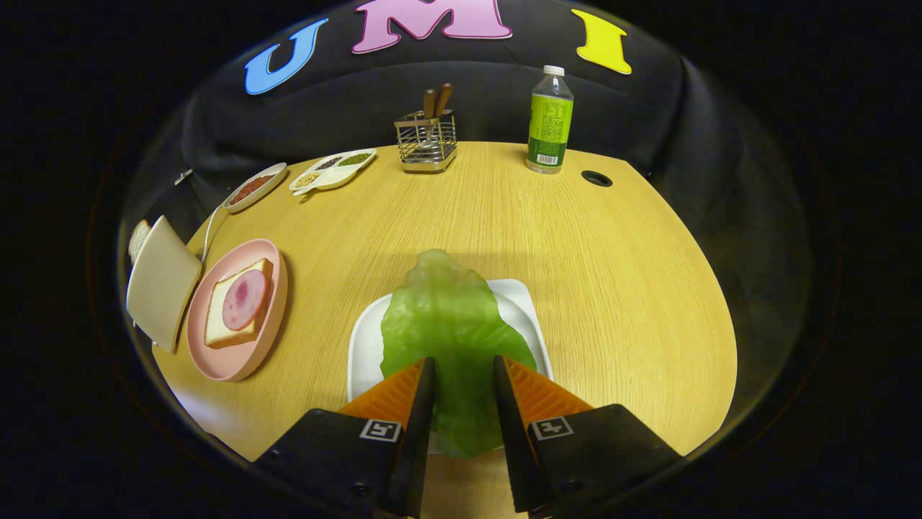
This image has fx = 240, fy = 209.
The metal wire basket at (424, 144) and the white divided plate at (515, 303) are 12in apart.
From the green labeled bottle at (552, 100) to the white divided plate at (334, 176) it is 15in.
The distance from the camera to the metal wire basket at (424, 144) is 13in.
